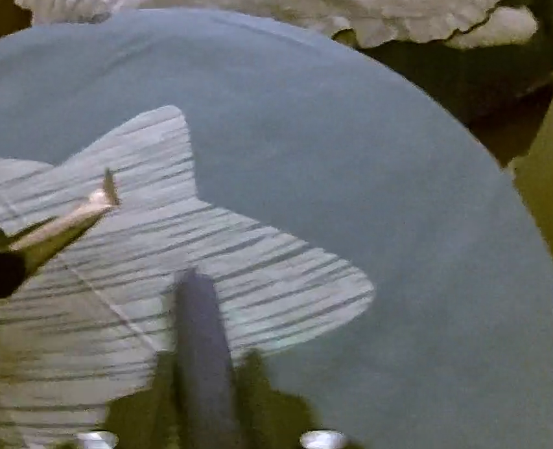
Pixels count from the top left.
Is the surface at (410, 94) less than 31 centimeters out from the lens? Yes.
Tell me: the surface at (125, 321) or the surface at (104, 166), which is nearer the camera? The surface at (125, 321).
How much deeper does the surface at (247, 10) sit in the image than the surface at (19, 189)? 34 centimeters.
